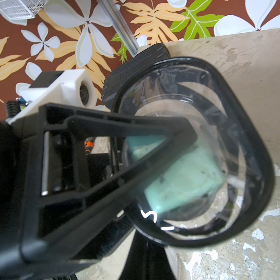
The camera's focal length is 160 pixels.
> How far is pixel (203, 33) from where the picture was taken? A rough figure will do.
about 49 cm
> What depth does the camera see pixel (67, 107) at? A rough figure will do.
about 8 cm
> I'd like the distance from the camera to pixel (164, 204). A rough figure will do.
about 7 cm
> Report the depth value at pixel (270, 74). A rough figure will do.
about 32 cm
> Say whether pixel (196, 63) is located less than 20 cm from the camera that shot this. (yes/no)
yes
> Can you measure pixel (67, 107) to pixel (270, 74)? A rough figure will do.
about 41 cm
